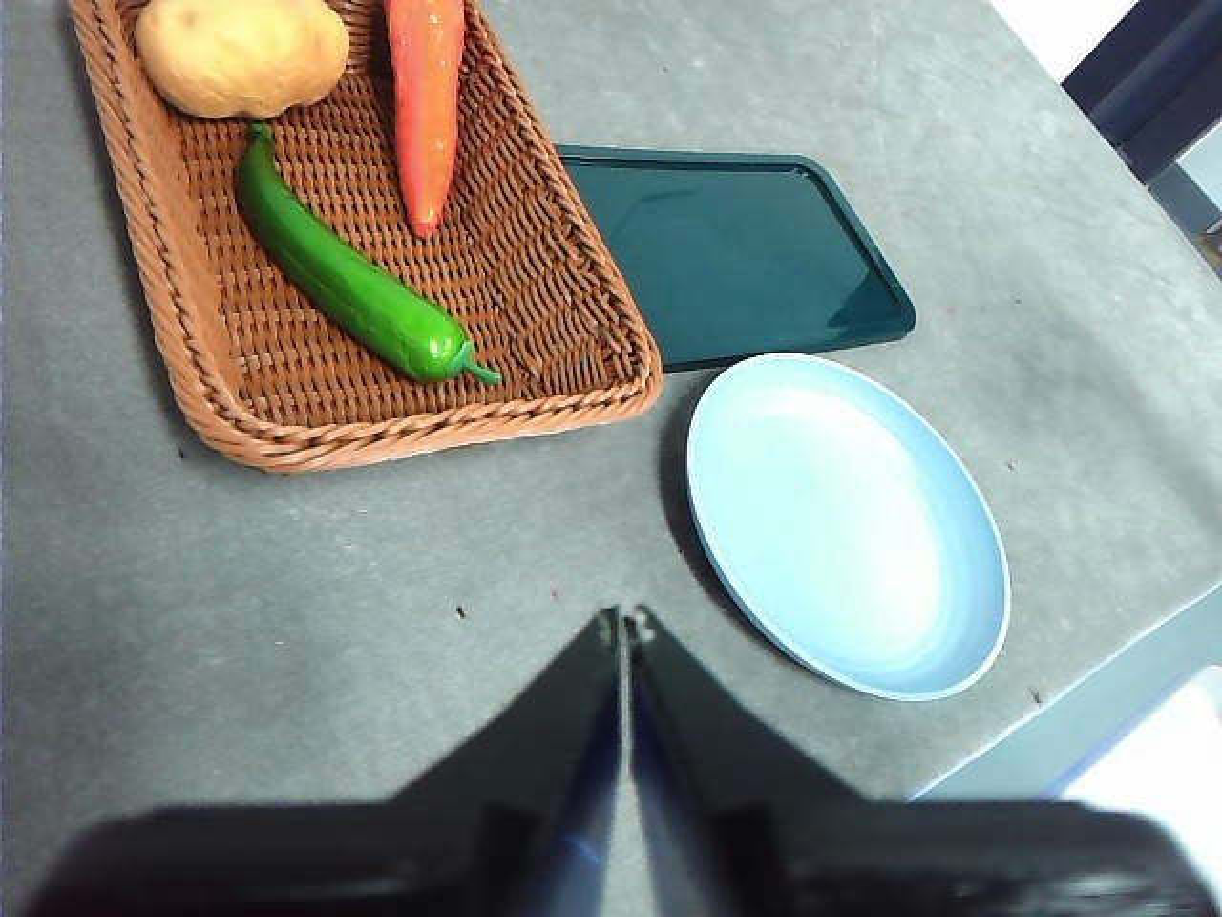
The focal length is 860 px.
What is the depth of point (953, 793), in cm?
41.8
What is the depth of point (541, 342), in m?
0.42
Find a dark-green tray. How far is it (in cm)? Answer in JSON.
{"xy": [736, 249], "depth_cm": 55.3}
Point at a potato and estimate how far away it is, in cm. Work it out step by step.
Location: (241, 50)
Edge pixels: (142, 60), (346, 60)
Span in pixels = 346 - 142 = 204 px
Physical span ~ 9.0 cm
Depth = focal length * physical span / span in pixels = 860 * 9.0 / 204 = 37.9 cm
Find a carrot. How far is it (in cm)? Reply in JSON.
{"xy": [428, 107], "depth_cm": 42.8}
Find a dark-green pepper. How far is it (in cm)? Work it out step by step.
Location: (346, 285)
Edge pixels: (240, 163), (451, 380)
Span in pixels = sqrt((451 - 240)**2 + (380 - 163)**2) = 303 px
Physical span ~ 14.0 cm
Depth = focal length * physical span / span in pixels = 860 * 14.0 / 303 = 39.7 cm
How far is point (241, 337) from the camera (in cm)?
36.6
